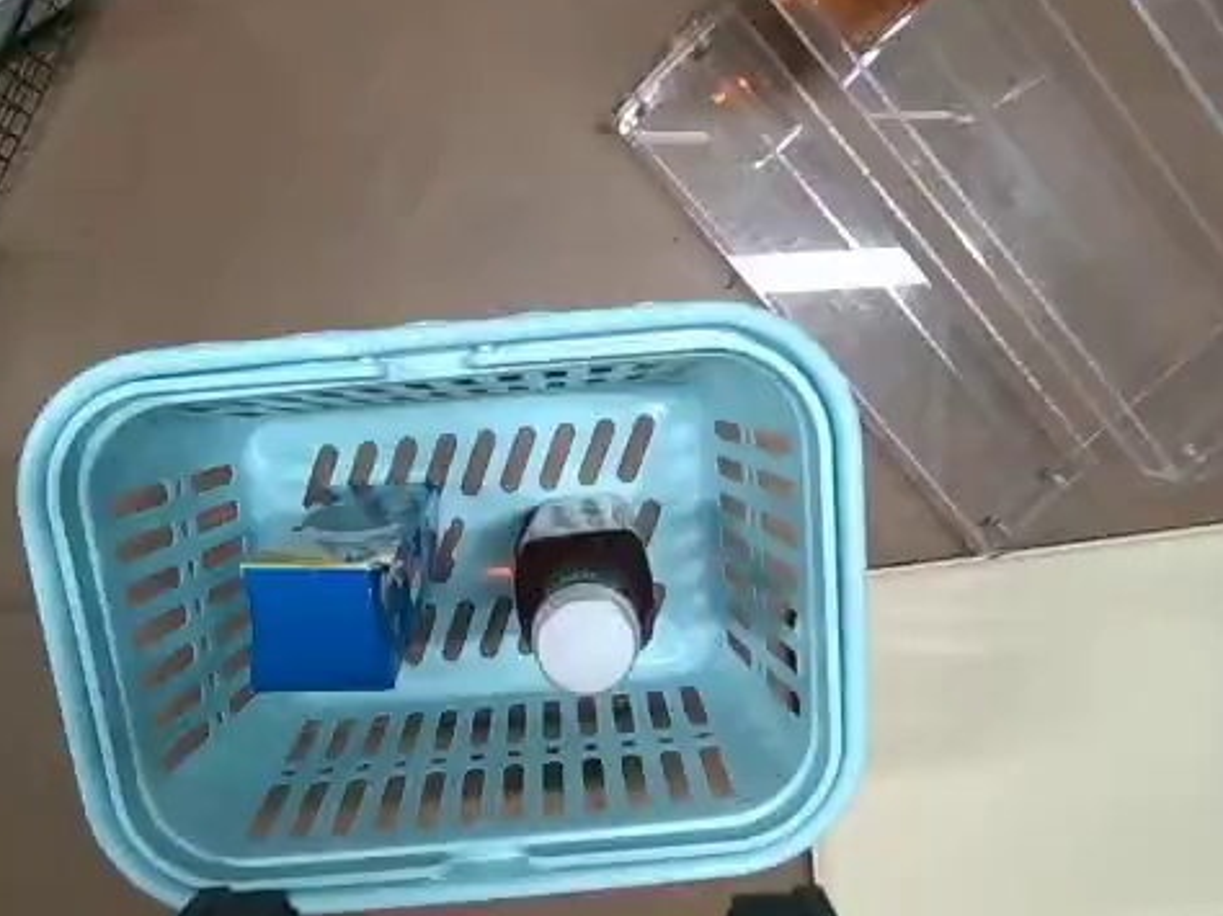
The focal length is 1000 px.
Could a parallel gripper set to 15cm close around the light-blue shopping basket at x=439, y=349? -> No
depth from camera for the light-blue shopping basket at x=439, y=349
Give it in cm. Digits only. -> 37.4
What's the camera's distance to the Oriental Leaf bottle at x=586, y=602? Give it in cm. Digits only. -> 36.8
